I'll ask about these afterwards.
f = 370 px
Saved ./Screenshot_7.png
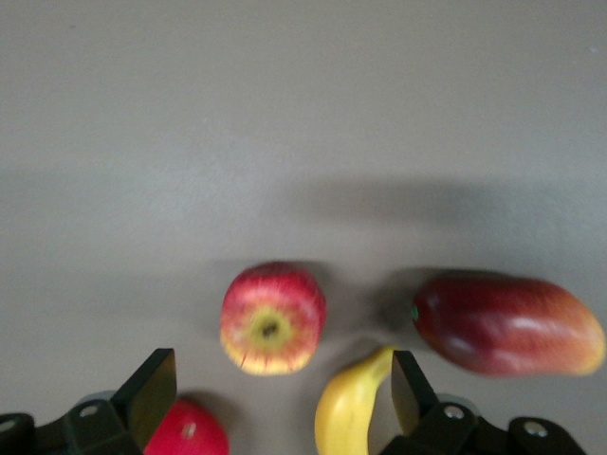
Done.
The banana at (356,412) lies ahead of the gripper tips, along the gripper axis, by 84 millimetres.
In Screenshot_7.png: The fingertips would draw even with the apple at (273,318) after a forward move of 56 millimetres.
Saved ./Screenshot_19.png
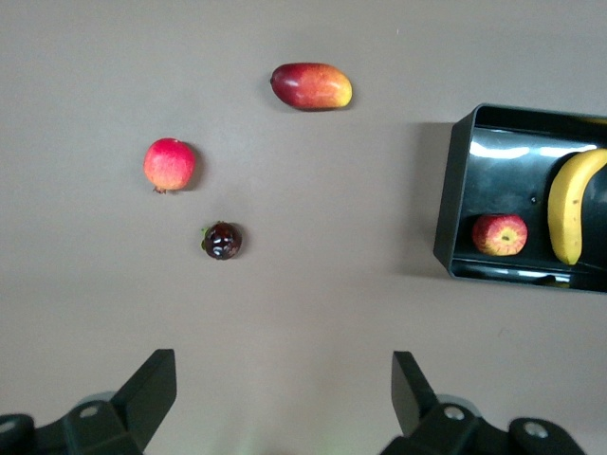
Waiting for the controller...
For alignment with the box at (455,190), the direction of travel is right.
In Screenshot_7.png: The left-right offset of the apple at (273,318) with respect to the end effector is 9 millimetres left.
